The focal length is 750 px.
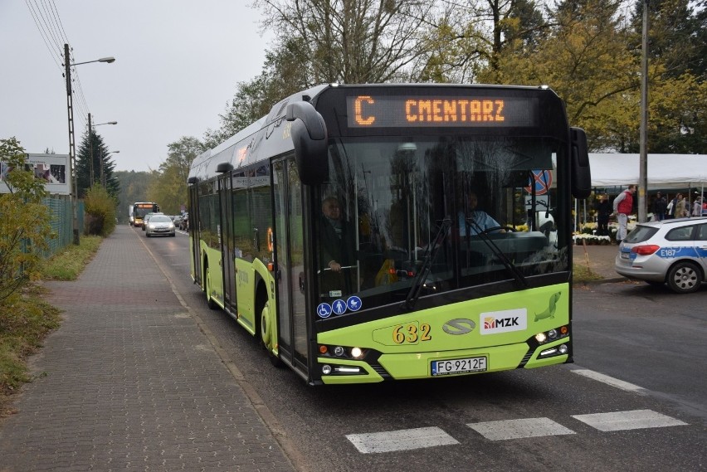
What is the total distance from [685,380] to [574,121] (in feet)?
49.3

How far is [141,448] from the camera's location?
5539 mm

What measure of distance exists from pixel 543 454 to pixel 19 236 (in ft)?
23.9

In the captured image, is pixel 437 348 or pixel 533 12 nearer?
pixel 437 348

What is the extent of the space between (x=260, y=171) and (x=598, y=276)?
11.6 metres

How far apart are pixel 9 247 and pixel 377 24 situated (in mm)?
24604

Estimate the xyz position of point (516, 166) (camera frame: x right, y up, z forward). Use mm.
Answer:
(1467, 627, 6723)

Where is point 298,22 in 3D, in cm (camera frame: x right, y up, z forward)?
(-241, 930, 3259)

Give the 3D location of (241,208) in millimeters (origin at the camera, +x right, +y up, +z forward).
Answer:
(-1509, 368, 10031)

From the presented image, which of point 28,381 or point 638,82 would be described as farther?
point 638,82

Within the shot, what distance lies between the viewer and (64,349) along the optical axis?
9.55 meters

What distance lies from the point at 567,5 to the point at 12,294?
20931 millimetres

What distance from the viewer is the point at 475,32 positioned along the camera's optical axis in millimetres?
26078

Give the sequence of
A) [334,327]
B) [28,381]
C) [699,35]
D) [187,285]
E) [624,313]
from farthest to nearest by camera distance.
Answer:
[699,35], [187,285], [624,313], [28,381], [334,327]

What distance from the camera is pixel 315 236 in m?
6.33

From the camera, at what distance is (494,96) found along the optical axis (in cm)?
681

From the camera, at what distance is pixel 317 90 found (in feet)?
21.2

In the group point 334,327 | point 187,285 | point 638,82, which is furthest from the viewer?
point 638,82

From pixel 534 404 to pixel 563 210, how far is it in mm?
1815

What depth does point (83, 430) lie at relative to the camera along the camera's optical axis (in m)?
6.00

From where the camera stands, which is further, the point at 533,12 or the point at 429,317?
the point at 533,12

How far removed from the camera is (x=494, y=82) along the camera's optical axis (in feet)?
76.3

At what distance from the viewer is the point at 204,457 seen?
17.5 ft
